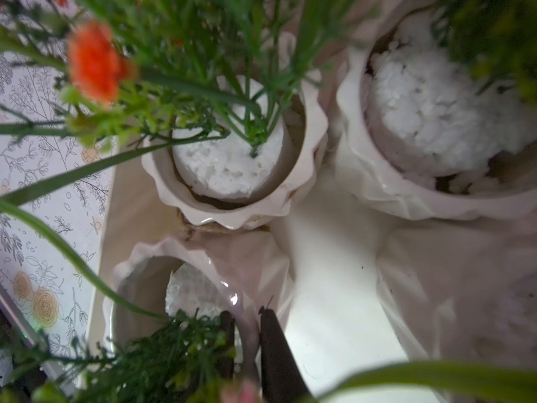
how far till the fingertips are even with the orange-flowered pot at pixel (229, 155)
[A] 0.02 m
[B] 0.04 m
B
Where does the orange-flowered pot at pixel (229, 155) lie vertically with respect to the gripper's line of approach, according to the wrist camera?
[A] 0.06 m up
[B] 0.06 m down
A
